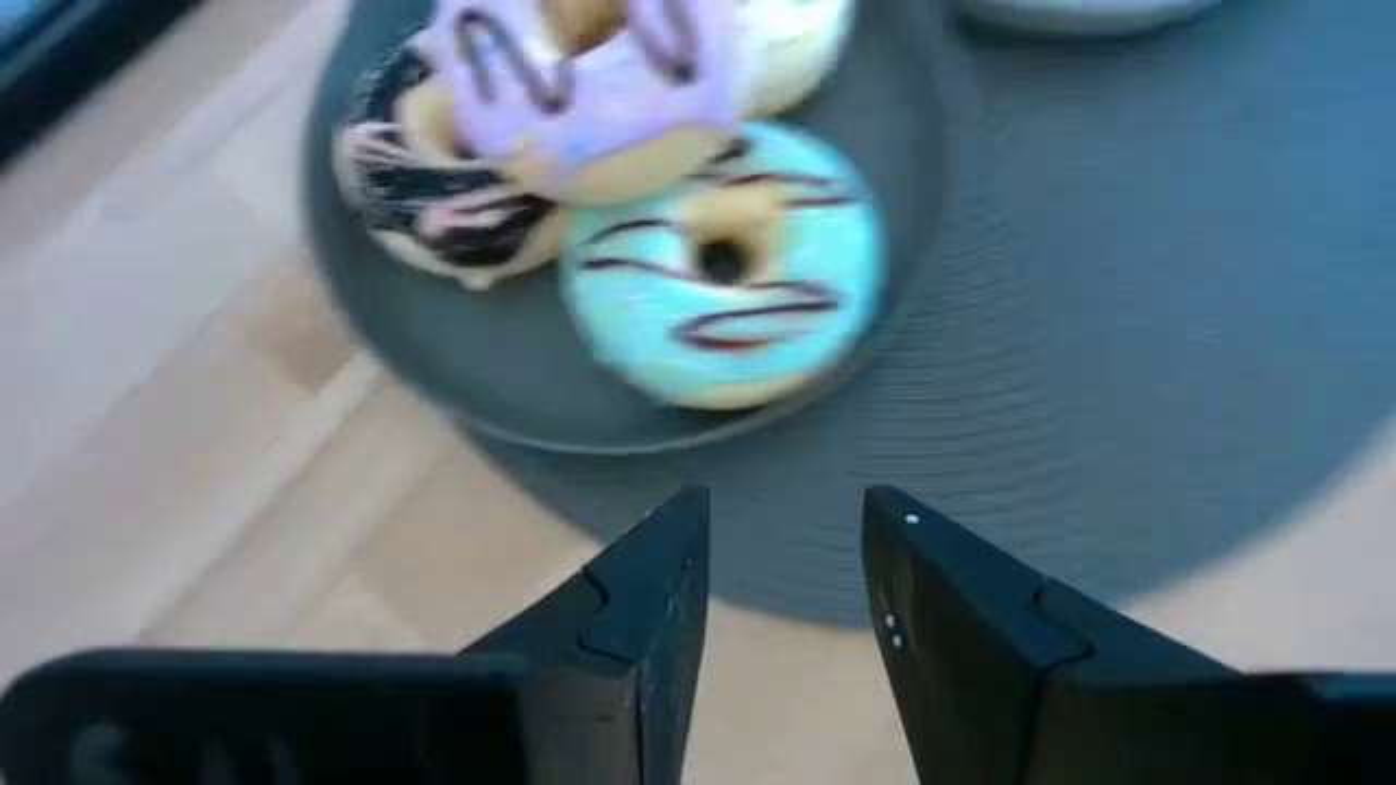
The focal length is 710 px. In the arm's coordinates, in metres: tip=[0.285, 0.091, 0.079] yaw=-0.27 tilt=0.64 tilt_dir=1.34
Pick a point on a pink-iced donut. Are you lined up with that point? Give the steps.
Pink-iced donut: at (583, 81)
Where the gripper would land if it went straight down: (752, 561)
Gap right in the picture ≈ -0.037 m
Gap up in the picture ≈ 0.096 m
Picture right, in the arm's axes = (cos(yaw), sin(yaw)) = (cos(-0.27), sin(-0.27)) = (0.964, -0.267)
Picture up, in the arm's axes = (-sin(yaw), cos(yaw)) = (0.267, 0.964)
Move = gap right · picture right + gap up · picture up = -0.037 · (0.964, -0.267) + 0.096 · (0.267, 0.964) = (-0.010, 0.102) m
Goal = tip + move = (0.285, 0.091) + (-0.010, 0.102) = (0.275, 0.193) m
Distance to move = √((-0.010)² + 0.102²) = 0.102 m
Lined up (within 0.02 m)? 0.102 ≥ 0.02, so no
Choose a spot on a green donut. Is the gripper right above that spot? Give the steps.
Green donut: at (725, 260)
Where the gripper would land if it went straight down: (752, 561)
Gap right in the picture ≈ -0.006 m
Gap up in the picture ≈ 0.075 m
Picture right, in the arm's axes = (cos(yaw), sin(yaw)) = (cos(-0.27), sin(-0.27)) = (0.964, -0.267)
Picture up, in the arm's axes = (-sin(yaw), cos(yaw)) = (0.267, 0.964)
Move = gap right · picture right + gap up · picture up = -0.006 · (0.964, -0.267) + 0.075 · (0.267, 0.964) = (0.014, 0.074) m
Goal = tip + move = (0.285, 0.091) + (0.014, 0.074) = (0.299, 0.165) m
Distance to move = √(0.014² + 0.074²) = 0.075 m
Lined up (within 0.02 m)? 0.075 ≥ 0.02, so no
